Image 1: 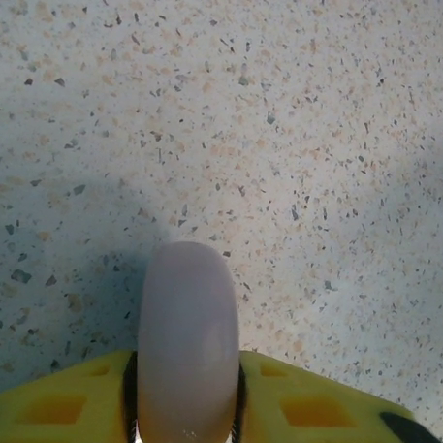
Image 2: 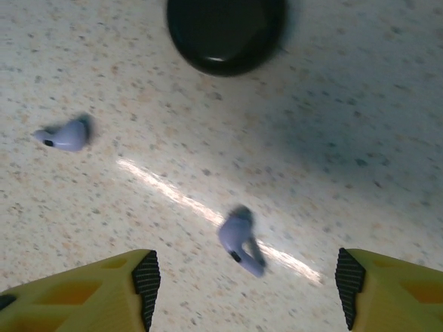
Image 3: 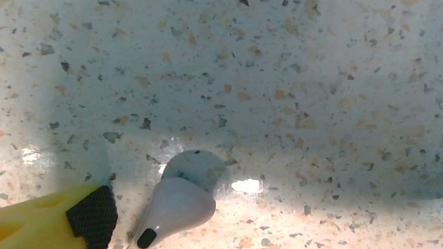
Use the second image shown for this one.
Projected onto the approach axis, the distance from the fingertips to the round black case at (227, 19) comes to 54mm.
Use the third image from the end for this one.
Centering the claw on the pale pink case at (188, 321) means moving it 1mm to the right and 21mm up.
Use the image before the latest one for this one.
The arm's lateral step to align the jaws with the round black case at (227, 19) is 7mm to the left.
